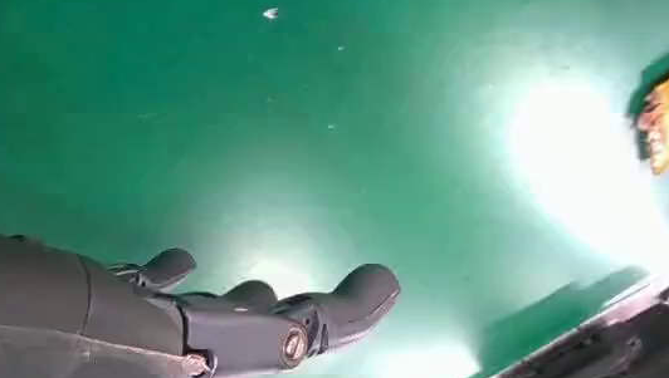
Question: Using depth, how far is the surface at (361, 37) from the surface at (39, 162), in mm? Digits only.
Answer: 135

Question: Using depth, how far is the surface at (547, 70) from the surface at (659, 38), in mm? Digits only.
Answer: 77

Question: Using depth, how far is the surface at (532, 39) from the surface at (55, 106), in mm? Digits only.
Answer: 217

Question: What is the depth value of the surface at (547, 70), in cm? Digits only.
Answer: 29.7

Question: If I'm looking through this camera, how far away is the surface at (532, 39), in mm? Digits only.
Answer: 272

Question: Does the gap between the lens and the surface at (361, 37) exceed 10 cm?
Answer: yes

